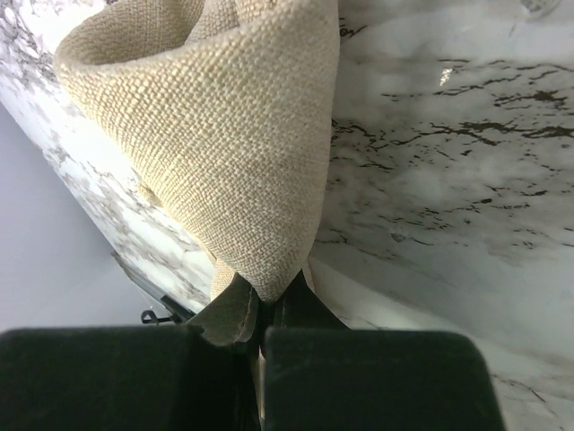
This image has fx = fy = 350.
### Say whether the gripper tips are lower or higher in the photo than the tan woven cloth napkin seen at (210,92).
lower

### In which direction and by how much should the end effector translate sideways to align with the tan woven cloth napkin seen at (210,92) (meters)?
left by 0.010 m

